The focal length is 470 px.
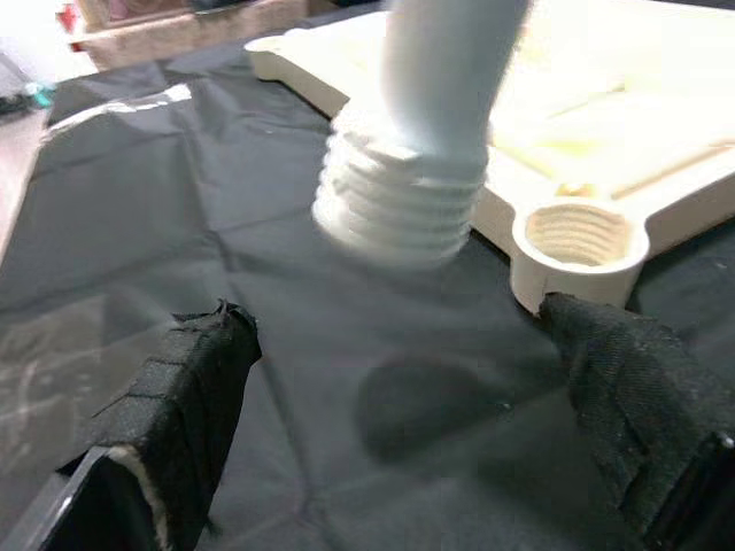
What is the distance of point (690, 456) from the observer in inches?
2.38

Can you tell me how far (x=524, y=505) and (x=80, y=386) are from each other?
0.561ft

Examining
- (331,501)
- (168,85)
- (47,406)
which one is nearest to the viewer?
(331,501)

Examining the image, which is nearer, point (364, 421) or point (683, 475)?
point (683, 475)

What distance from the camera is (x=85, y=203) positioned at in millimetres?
292

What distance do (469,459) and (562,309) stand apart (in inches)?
2.82

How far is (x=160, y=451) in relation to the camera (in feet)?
0.205

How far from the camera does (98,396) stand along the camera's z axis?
182 mm

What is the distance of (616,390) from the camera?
0.075 m

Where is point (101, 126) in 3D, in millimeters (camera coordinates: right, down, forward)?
(-220, -125, 383)

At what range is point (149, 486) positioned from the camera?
0.201 feet

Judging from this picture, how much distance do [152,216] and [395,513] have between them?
217 mm

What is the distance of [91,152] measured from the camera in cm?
34.9

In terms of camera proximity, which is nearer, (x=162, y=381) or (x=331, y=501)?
(x=162, y=381)

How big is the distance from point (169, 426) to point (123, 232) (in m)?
0.231

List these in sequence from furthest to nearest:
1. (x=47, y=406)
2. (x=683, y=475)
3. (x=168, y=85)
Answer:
1. (x=168, y=85)
2. (x=47, y=406)
3. (x=683, y=475)

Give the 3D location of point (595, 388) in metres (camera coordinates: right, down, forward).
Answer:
(0.040, 0.020, 0.081)

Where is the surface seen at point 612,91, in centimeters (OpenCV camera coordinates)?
(16.4, -12.3, 30.4)

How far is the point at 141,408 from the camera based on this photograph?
0.065m

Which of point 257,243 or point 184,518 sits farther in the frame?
point 257,243

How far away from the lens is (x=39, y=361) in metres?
0.199

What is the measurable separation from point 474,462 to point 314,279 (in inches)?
4.24

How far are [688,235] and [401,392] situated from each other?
144 mm
